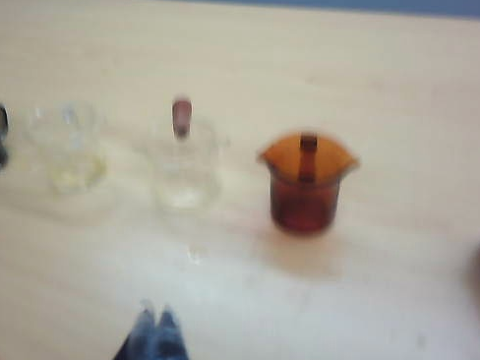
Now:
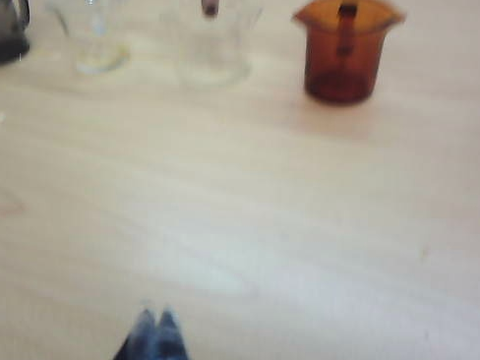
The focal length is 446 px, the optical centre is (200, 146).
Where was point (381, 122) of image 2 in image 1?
[342, 255]
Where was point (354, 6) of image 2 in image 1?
[314, 141]
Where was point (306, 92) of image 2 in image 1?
[272, 220]
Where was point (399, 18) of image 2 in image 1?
[354, 162]
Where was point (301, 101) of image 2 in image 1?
[268, 229]
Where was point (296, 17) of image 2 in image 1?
[260, 157]
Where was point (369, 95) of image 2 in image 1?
[331, 224]
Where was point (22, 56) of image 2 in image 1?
[0, 168]
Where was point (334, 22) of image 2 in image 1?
[296, 160]
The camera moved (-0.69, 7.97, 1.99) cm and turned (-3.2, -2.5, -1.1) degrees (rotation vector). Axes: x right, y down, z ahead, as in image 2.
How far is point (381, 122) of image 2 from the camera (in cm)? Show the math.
Match in image 1: (342, 255)
Lens distortion: small
With the camera's turn undone = (342, 255) rotated by (3.2, 2.5, 1.1) degrees = (360, 233)
Disparity in y = 233 - 122 = 111 px
Pixels from centre = 233 - 146 = 87 px
Depth = (focal length · move down - pixels from centre · move ahead) / disparity = (446 · 7.97 - 87 · 1.99) / 111 = (3554.62 - 173.13) / 111 = 3381.49 / 111 = 30.5 cm
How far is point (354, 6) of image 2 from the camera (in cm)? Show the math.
Match in image 1: (314, 141)
Lens distortion: small
With the camera's turn undone = (314, 141) rotated by (3.2, 2.5, 1.1) degrees = (336, 118)
Disparity in y = 118 - 6 = 112 px
Pixels from centre = 118 - 146 = -28 px
Depth = (focal length · move down - pixels from centre · move ahead) / disparity = (446 · 7.97 - (-28) · 1.99) / 112 = (3554.62 - (-55.72)) / 112 = 3610.34 / 112 = 32.2 cm
